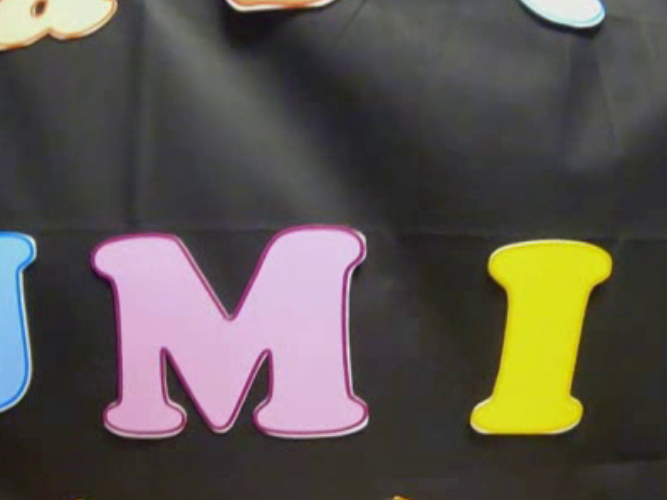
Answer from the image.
What's the camera's distance to the spot at pixel [501, 88]? [millimetres] Roughly is fine. Tell me briefly.
Answer:
Estimated at 699 millimetres.
Find the depth of the spot at pixel [190, 113]. [millimetres] Roughly is fine. Tell me briefly.
Answer:
Its depth is about 682 millimetres.
Judging from the image, how far is the spot at pixel [190, 113] from the spot at pixel [501, 88]? [millimetres] Roughly is fine. Tell me briefly.
Answer:
It comes to 429 millimetres.
The spot at pixel [514, 383] — depth? [millimetres] Roughly is fine. Tell me briefly.
Answer:
About 683 millimetres.
Measure the straight-line distance from the spot at pixel [212, 250] to the spot at pixel [318, 425]. [millimetres] Roughly is fine. Tell me briefly.
Answer:
It comes to 292 millimetres.
what is distance of the spot at pixel [261, 24] to the camera
[millimetres] Roughly is fine. Tell me briefly.
Answer:
Roughly 700 millimetres from the viewpoint.
